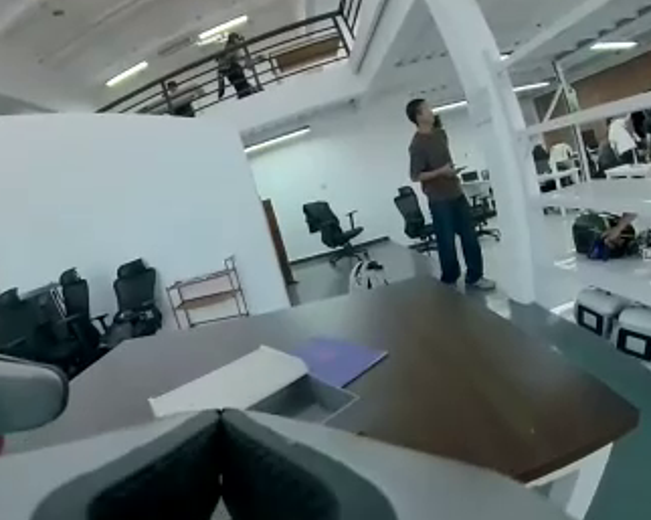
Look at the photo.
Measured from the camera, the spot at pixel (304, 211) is 5.19 meters away.
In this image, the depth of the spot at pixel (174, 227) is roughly 2.81 meters.
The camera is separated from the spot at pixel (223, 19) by 5.97 meters.
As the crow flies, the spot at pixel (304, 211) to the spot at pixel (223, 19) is 5.39 meters.
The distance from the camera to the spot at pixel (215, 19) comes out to 5.91 meters.
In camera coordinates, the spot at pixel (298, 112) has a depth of 4.25 meters.
